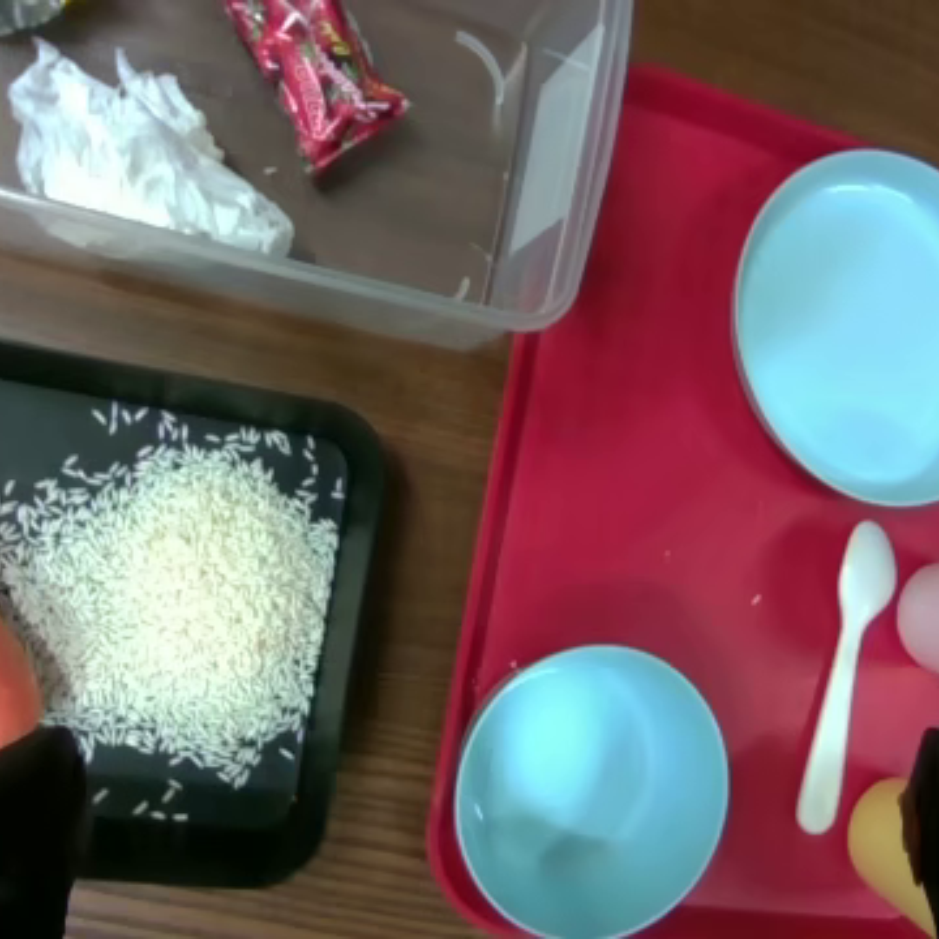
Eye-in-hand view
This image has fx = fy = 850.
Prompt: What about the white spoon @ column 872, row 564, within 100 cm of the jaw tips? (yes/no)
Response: Yes

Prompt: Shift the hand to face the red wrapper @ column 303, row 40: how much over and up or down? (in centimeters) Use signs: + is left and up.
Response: (+8.4, +7.9)

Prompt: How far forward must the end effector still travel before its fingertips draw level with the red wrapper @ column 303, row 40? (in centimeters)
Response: 32.2

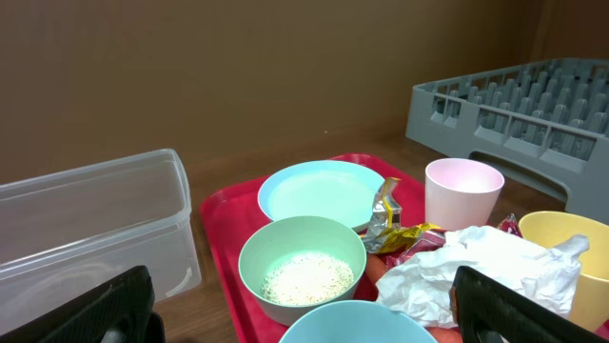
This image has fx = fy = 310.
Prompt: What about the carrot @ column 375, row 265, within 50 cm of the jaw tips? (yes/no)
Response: Yes

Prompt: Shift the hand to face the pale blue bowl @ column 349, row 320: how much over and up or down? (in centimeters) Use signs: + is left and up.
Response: (-3.5, -13.7)

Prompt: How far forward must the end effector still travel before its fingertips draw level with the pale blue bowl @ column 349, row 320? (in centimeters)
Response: 9.4

